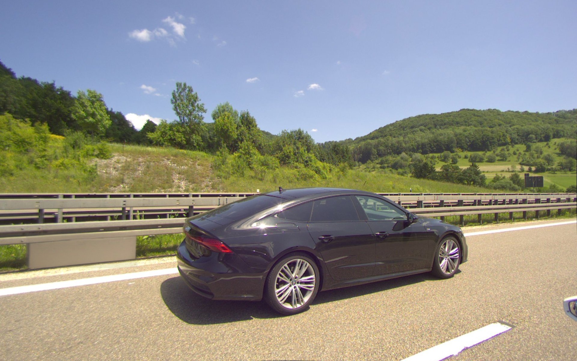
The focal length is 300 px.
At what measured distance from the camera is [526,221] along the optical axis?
12.3 metres

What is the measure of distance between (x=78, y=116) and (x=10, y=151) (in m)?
7.48

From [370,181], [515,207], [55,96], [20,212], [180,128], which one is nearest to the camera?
[20,212]

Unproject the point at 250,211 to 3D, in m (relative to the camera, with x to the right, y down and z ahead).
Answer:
(-0.46, 0.31, 3.39)

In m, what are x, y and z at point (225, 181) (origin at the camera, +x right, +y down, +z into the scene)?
(-6.83, -0.09, 30.88)

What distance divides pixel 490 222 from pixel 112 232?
13.5 meters

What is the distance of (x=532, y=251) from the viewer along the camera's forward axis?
6.77m

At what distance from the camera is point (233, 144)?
5337 centimetres

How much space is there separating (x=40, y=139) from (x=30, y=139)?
6.37 ft

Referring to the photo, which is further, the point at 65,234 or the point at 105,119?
the point at 105,119

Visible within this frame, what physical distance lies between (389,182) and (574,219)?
30059 millimetres

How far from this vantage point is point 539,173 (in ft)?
183

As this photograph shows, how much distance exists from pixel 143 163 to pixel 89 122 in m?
9.53

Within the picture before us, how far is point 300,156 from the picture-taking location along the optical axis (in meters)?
40.3

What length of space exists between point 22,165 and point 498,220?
33.4 meters

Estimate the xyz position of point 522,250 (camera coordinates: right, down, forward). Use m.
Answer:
(5.35, 1.51, 6.83)

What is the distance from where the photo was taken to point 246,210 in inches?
133

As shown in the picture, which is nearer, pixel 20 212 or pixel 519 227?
pixel 20 212

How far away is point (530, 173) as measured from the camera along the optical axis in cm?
5734

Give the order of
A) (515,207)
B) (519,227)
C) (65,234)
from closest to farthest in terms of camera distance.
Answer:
(65,234) < (519,227) < (515,207)

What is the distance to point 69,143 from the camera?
29531 millimetres

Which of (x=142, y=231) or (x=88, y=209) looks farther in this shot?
(x=88, y=209)

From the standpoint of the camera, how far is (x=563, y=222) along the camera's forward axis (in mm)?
12074
